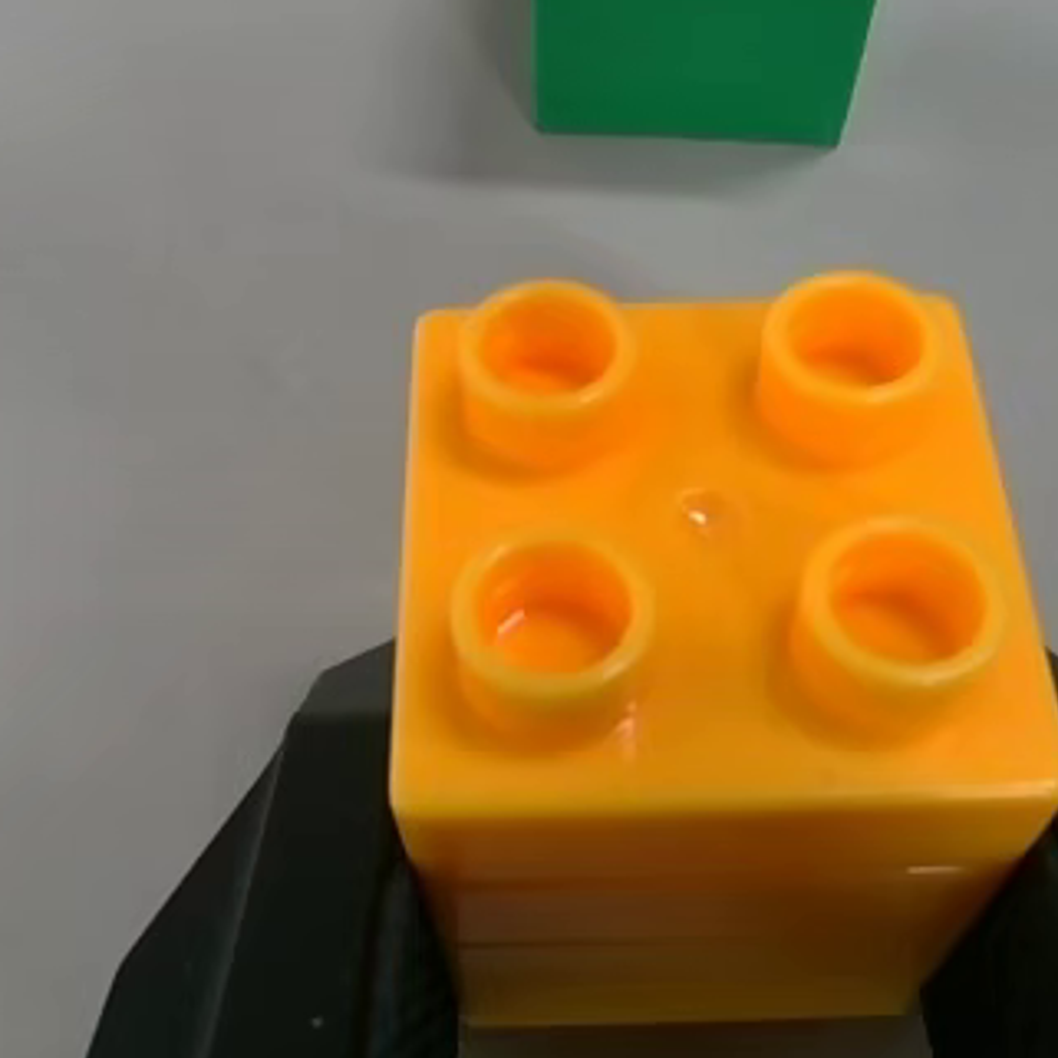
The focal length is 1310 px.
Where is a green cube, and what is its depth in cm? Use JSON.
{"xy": [641, 57], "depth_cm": 12.4}
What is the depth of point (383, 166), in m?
0.131
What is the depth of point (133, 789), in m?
0.096
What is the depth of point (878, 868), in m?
0.070
